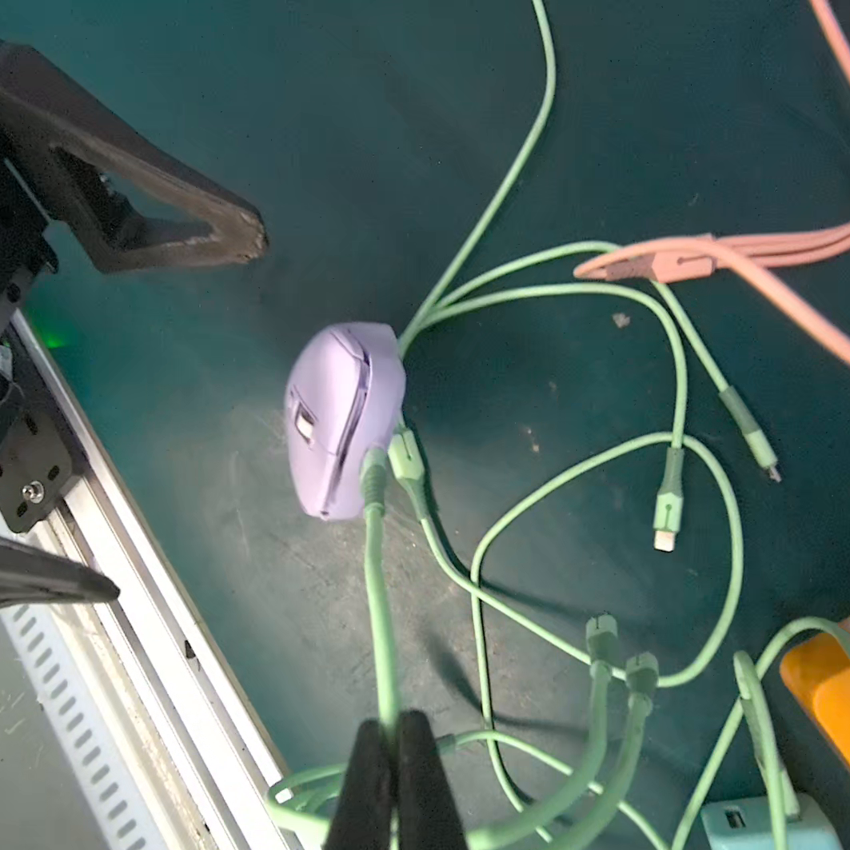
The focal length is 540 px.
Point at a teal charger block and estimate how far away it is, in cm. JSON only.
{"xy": [737, 824], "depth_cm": 20.3}
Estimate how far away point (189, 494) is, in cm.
31.4
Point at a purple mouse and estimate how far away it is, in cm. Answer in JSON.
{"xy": [348, 371], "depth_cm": 17.0}
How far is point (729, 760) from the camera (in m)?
0.218
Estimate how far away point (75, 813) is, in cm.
33.7
